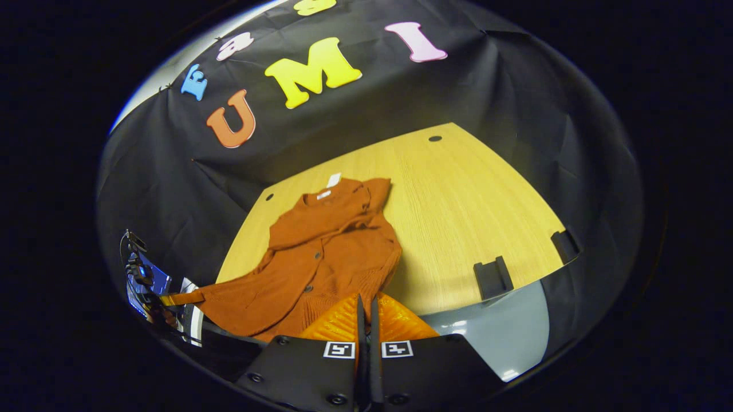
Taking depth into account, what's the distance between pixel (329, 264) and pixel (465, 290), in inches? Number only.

12.1

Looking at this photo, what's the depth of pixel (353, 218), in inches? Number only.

18.0

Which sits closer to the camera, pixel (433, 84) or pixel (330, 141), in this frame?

pixel (433, 84)

